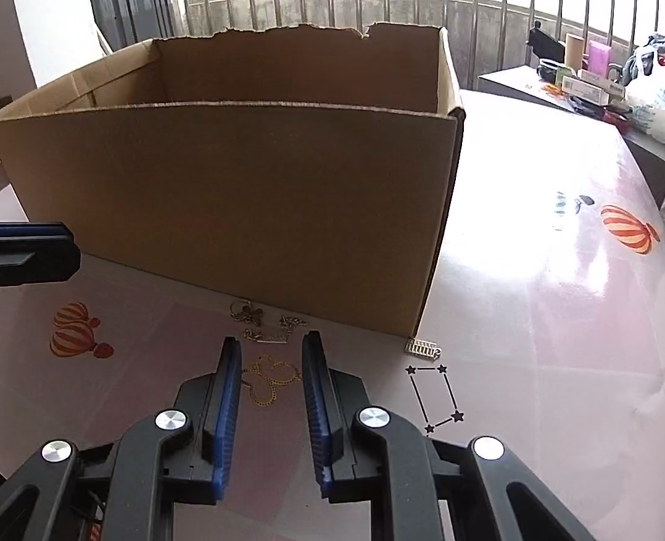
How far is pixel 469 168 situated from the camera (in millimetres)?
284

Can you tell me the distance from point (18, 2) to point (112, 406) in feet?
3.600

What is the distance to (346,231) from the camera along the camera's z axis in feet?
0.423

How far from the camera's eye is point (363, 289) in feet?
0.490

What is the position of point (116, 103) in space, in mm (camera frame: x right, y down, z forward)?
(-185, -148, 269)

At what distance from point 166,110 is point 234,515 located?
14.2 cm

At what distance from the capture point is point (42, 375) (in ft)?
0.452

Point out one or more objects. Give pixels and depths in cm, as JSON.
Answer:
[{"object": "pink tabletop", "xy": [550, 291], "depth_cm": 18.9}, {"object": "gold clover-shaped pendant", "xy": [272, 383], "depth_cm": 15.0}]

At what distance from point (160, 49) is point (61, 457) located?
373 mm

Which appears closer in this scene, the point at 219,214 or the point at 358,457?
the point at 358,457

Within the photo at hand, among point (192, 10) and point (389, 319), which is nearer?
point (389, 319)

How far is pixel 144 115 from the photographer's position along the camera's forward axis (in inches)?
4.45

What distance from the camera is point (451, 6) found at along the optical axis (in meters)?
1.512

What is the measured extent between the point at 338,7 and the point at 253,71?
182.9cm

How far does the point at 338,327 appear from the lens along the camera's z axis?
0.555ft

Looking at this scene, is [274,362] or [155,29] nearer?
[274,362]

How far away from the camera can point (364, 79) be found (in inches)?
11.35

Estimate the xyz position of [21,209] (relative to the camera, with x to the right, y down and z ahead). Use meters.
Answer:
(-0.273, -0.054, 0.249)
